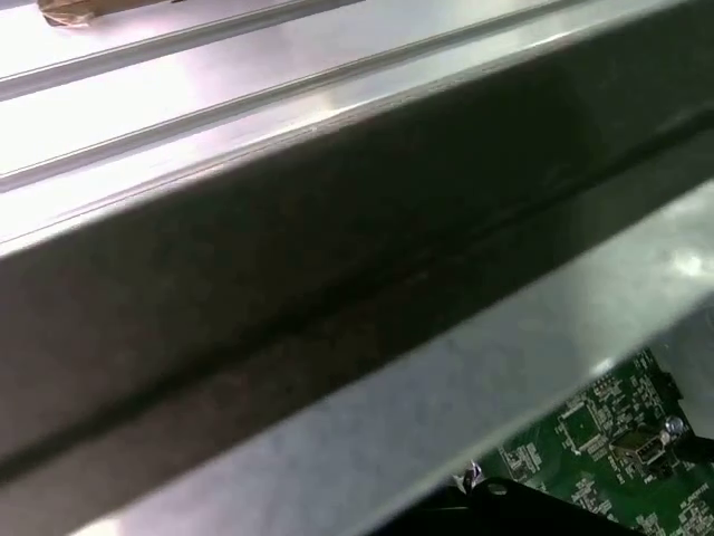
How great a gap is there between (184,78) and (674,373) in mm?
275

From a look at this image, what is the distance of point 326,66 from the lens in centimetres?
21.0

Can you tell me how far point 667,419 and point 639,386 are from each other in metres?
0.019

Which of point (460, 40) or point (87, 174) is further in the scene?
point (460, 40)

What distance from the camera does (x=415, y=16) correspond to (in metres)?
0.225

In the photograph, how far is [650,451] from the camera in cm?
18.5

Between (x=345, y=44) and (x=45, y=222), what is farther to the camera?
(x=345, y=44)

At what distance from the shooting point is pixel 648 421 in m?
0.197

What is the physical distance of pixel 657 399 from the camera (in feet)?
0.659

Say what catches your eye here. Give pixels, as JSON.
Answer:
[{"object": "case wall", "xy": [334, 280]}]

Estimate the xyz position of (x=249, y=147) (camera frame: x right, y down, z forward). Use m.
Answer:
(-0.047, -0.056, 0.195)

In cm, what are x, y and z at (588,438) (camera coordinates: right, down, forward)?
(10.1, 7.1, 19.0)

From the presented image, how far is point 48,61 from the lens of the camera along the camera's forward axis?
183mm

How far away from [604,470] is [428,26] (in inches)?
8.90

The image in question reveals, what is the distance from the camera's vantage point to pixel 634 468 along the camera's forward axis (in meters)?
0.192

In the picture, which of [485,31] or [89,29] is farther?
[485,31]

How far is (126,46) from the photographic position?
7.56 inches

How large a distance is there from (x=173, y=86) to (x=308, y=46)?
66 millimetres
